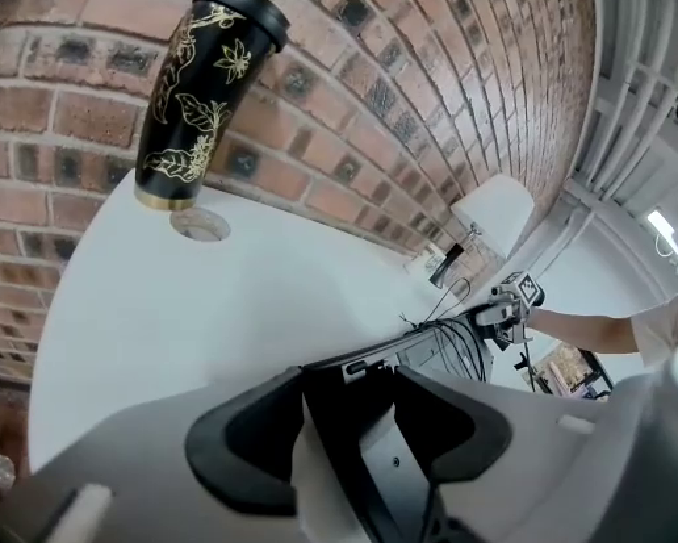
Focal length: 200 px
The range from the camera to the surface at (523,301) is 13.0 inches.
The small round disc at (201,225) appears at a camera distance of 6.7 inches.
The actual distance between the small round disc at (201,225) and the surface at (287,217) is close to 5.6 inches.
